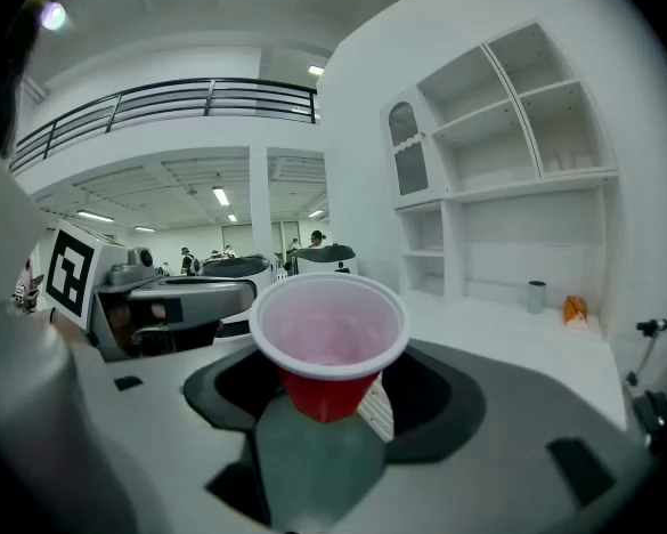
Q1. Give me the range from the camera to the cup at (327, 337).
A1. 0.11 m.

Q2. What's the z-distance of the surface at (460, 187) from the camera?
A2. 0.74 m.

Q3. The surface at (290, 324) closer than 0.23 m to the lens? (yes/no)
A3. Yes.

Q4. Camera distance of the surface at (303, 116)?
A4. 2.05 m.

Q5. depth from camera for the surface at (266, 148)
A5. 1.74 m.

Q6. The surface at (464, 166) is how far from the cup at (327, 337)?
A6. 1.08 m.

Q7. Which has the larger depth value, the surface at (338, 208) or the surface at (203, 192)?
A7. The surface at (203, 192).

